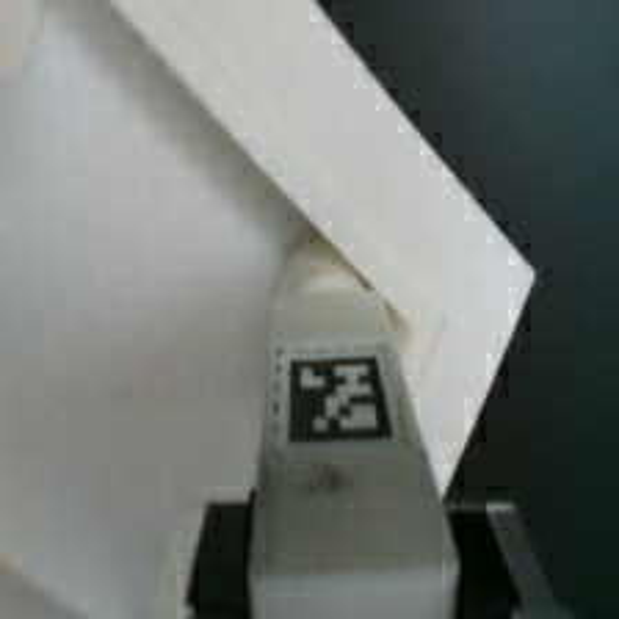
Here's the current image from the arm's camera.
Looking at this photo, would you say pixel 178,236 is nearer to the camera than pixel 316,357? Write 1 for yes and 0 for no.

0

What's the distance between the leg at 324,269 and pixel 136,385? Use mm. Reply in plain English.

They're about 74 mm apart.

